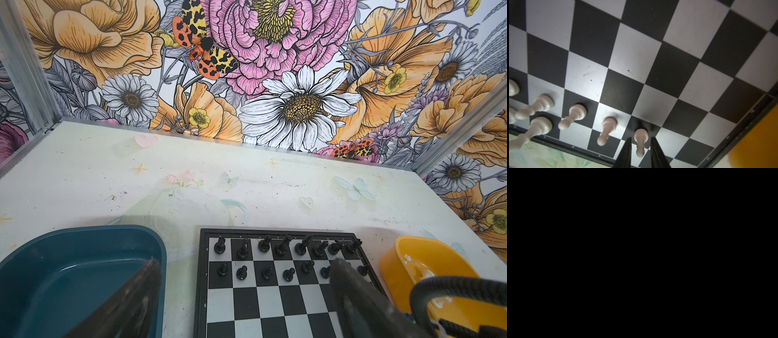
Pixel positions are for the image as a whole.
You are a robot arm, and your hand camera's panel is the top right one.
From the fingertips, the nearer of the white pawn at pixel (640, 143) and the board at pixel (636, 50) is the white pawn.
